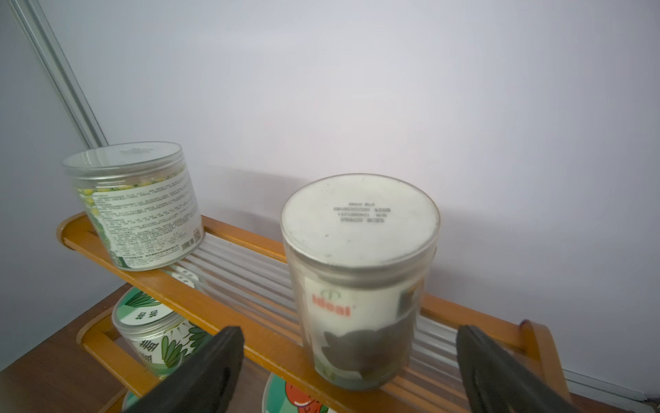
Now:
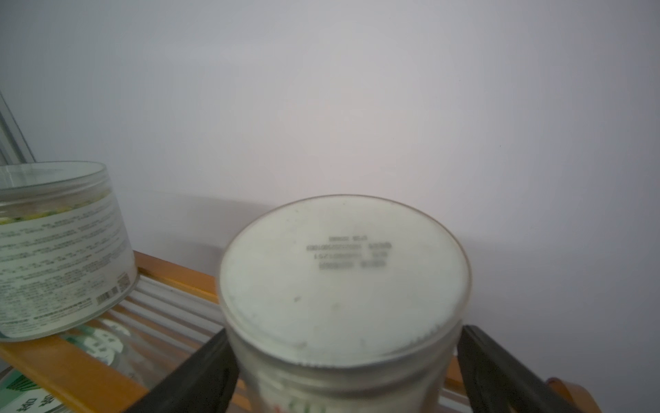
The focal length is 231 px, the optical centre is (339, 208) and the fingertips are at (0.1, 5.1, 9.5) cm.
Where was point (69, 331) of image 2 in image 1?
[165, 268]
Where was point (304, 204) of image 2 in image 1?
[333, 180]
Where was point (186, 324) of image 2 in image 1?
[244, 268]
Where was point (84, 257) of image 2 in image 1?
[173, 215]
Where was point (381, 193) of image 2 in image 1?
[392, 172]
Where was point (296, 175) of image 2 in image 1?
[323, 153]
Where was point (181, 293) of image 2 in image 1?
[237, 247]
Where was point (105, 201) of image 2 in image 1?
[183, 174]
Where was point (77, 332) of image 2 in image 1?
[169, 269]
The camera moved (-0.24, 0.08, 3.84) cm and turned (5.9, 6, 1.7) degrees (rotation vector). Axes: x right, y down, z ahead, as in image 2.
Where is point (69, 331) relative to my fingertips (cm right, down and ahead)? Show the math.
In image 1: (165, 268)
Lens distortion: small
Without the rotation = (165, 268) rotated by (-5.9, -6, -1.7) degrees = (119, 308)
Disparity in x = 119 − 69 = 50 px
Pixels from centre = 119 − 339 = -220 px
Depth = (focal length × move right − pixels from centre × move ahead) / disparity = (231 × (-0.24) − (-220) × 3.84) / 50 = (-55.44 − (-844.8)) / 50 = 789.36 / 50 = 15.8 cm
Right of the camera ≈ -18.6 cm
Down from the camera ≈ 7.9 cm
Offset = (right, down, depth) − fingertips = (-18.6, 7.9, 15.8) − (0.1, 5.1, 9.5) = (-18.7, 2.8, 6.3) cm
Between the fingers? no
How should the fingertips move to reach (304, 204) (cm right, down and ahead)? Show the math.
In image 1: (333, 180)
Lens distortion: small
Without the rotation = (333, 180) rotated by (-5.9, -6, -1.7) degrees = (308, 204)
Disparity in x = 308 − 304 = 4 px, too small to triangulate
Depth ≈ 9.7 cm
Right of the camera = (x − centre x) × depth / focal length = (304 − 339) × 9.7 / 231 = -1.5 cm
Down from the camera = (y − centre y) × depth / focal length = (204 − 208) × 9.7 / 231 = -0.2 cm
Offset = (right, down, depth) − fingertips = (-1.5, -0.2, 9.7) − (0.1, 5.1, 9.5) = (-1.6, -5.3, 0.2) cm
Between the fingers? no
